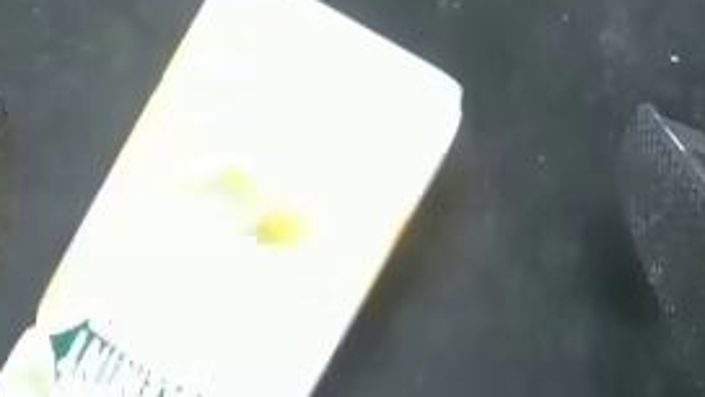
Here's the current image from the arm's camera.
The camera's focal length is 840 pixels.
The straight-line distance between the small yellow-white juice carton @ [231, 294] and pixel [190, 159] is 0.02 metres.
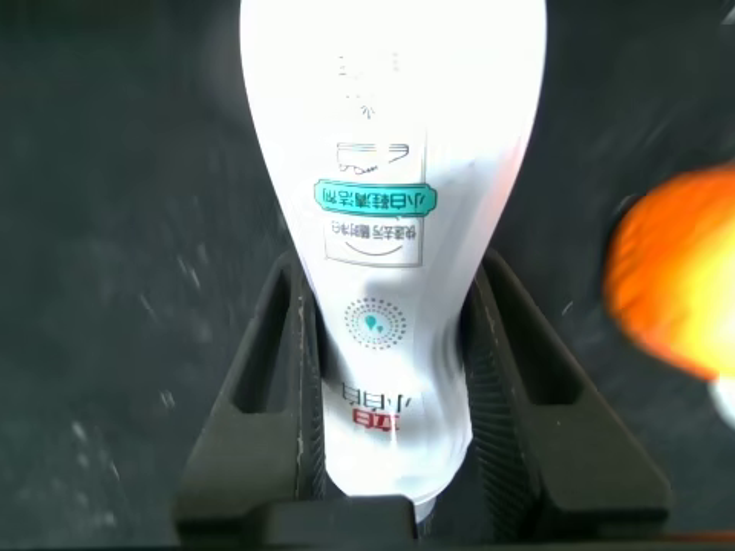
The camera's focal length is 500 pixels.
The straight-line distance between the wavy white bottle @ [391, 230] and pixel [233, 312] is 0.14 metres.
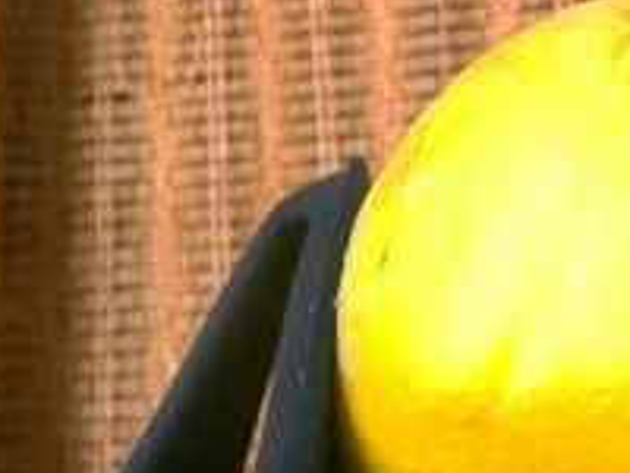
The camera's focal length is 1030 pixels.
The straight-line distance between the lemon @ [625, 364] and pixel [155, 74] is 0.20 metres.
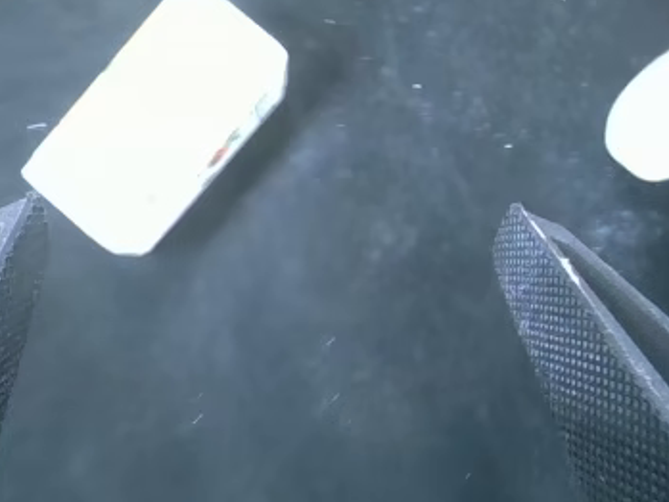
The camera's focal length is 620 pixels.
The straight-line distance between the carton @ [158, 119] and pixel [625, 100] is 0.16 metres.
